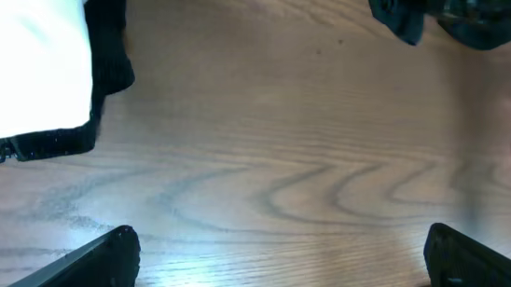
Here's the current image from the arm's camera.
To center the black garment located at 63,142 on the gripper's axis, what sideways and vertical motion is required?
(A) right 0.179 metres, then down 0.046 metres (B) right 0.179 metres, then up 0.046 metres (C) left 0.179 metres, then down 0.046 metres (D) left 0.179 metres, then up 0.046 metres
(C)
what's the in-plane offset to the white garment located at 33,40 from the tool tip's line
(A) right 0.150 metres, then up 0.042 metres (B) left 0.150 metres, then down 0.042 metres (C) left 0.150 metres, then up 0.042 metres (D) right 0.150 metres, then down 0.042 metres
(C)
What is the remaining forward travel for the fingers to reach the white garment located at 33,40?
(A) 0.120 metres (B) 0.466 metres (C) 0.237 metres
(A)
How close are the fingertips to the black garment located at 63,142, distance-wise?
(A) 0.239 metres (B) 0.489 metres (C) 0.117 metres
(A)
